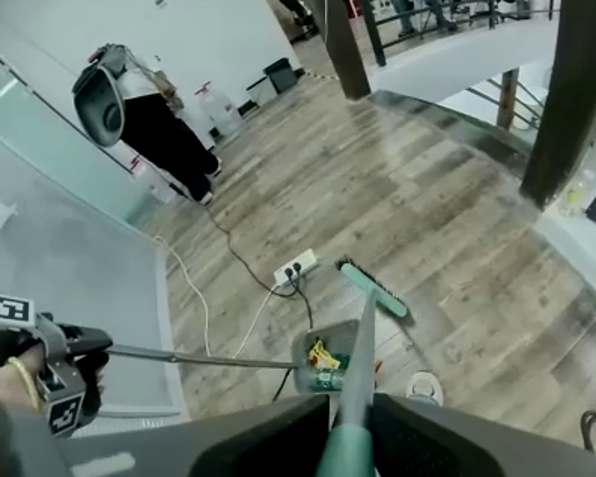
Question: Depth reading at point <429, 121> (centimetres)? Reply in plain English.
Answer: The camera sees point <429, 121> at a depth of 117.8 cm.

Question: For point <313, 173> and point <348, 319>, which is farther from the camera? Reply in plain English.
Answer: Of point <313, 173> and point <348, 319>, the more remote from the camera is point <313, 173>.

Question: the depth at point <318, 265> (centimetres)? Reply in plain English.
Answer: Point <318, 265> has a depth from the camera of 101.6 cm.

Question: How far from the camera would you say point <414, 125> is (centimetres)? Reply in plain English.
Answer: From the look of it, point <414, 125> is 121.2 cm from the camera.

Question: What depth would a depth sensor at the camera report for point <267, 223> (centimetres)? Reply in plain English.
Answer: The distance from the camera to point <267, 223> is 136.1 cm.

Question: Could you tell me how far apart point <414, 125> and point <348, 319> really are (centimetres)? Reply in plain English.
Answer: distance from point <414, 125> to point <348, 319> is roughly 117.9 cm

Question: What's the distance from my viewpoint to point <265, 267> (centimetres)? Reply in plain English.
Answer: The distance from the camera to point <265, 267> comes out to 118.4 cm.

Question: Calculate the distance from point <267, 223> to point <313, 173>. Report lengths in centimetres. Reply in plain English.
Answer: As the crow flies, point <267, 223> to point <313, 173> is 40.3 cm.

